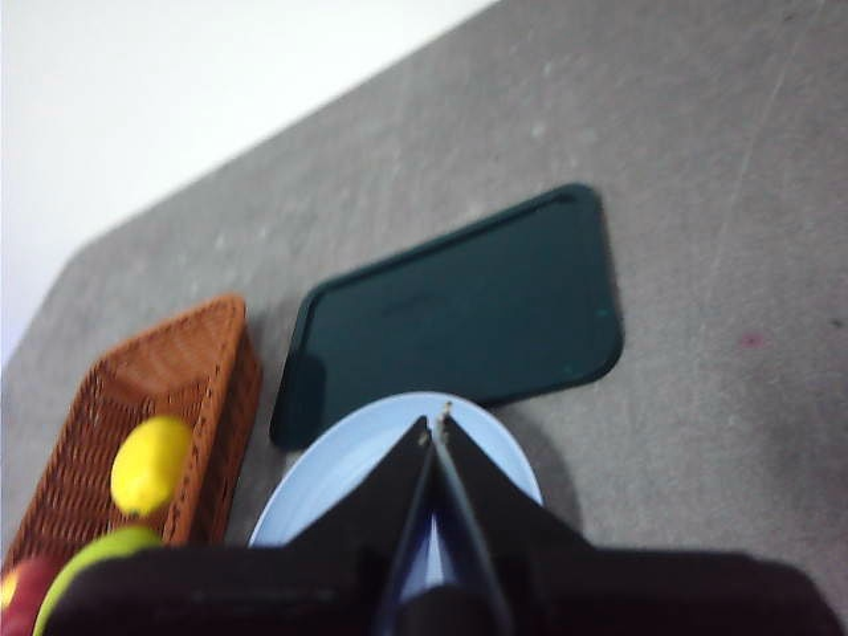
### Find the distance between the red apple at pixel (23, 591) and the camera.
14.9 inches, roughly.

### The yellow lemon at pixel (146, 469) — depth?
Depth: 16.5 inches.

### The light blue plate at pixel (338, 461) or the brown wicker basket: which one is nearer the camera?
The light blue plate, I think.

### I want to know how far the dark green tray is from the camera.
Close to 15.3 inches.

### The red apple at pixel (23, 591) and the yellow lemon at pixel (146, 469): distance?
That's roughly 3.9 inches.

